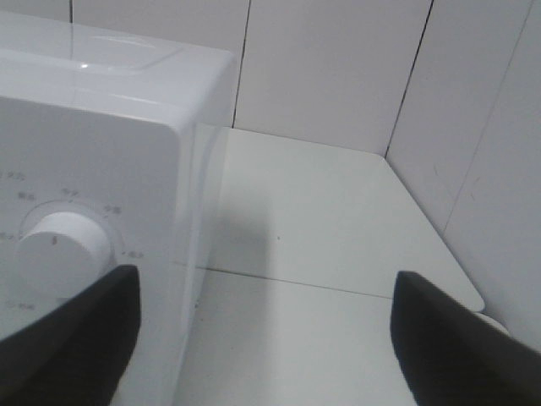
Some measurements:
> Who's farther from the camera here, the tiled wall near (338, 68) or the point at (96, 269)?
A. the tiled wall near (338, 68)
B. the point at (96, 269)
A
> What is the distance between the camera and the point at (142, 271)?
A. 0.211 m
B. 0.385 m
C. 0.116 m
A
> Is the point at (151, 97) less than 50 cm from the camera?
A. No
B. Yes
B
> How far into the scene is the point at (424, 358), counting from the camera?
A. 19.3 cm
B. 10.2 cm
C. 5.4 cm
B
